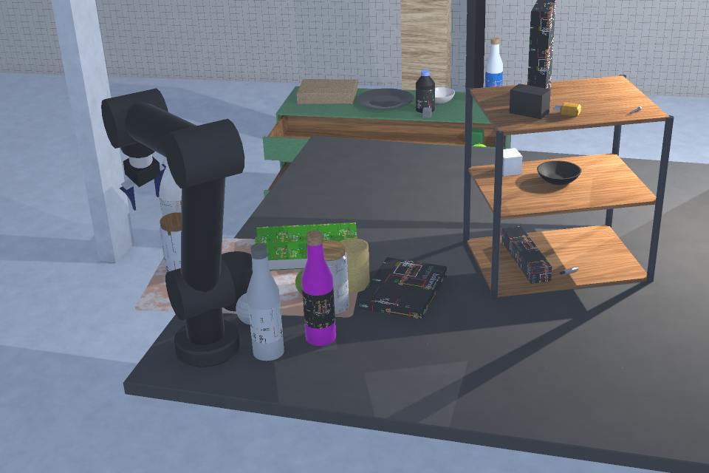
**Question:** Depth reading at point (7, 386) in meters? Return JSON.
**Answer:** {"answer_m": 2.93}

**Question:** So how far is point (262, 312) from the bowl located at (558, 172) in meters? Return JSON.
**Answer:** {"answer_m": 0.73}

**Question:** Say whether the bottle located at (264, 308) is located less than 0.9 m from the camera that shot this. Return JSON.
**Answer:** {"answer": false}

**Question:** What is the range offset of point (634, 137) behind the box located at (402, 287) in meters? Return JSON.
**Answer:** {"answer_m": 2.30}

